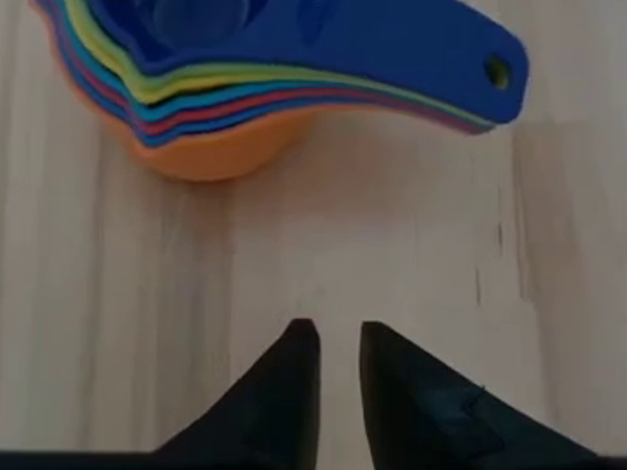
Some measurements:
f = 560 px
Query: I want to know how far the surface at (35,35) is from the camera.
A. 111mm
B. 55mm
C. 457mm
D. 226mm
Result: D
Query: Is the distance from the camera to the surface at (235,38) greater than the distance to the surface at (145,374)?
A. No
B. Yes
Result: A
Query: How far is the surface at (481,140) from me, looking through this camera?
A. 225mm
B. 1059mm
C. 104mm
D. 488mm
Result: A
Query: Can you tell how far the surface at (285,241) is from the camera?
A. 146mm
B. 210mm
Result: B
